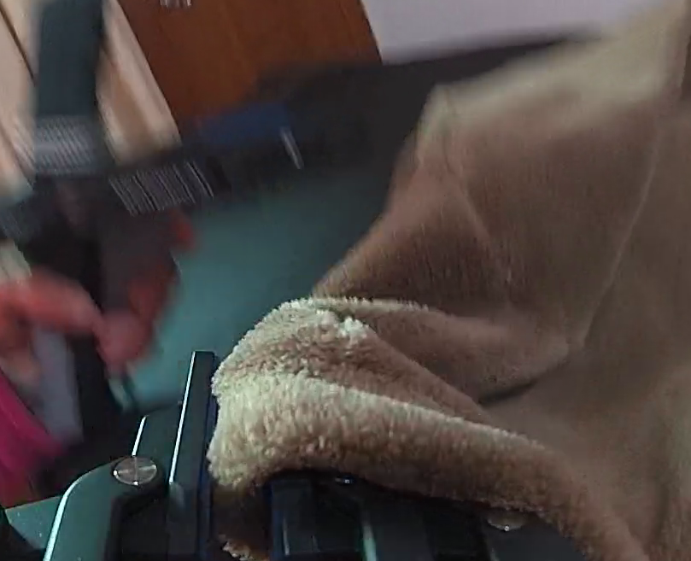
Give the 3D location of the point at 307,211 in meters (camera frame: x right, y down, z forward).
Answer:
(-0.030, -0.056, 0.425)

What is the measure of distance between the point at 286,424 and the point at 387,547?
0.03 meters

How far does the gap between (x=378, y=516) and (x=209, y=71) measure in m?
1.72

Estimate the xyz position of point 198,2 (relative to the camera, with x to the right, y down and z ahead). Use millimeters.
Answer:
(-441, -893, 1476)

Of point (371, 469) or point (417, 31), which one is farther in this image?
point (417, 31)

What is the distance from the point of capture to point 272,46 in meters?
1.75

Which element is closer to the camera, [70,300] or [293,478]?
[293,478]

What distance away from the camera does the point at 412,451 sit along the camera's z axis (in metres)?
0.08

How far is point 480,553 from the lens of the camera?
0.07m

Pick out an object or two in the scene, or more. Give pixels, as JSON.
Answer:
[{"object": "garment", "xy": [674, 291]}]

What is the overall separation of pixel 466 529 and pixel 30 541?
0.221 feet

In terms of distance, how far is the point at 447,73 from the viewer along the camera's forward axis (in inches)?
24.05

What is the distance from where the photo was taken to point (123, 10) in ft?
4.22

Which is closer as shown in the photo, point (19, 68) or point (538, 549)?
point (538, 549)

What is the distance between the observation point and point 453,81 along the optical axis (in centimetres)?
57.5

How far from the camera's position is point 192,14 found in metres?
1.47

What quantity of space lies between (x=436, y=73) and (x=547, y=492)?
616 millimetres

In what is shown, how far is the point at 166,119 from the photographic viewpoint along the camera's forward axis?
1420mm
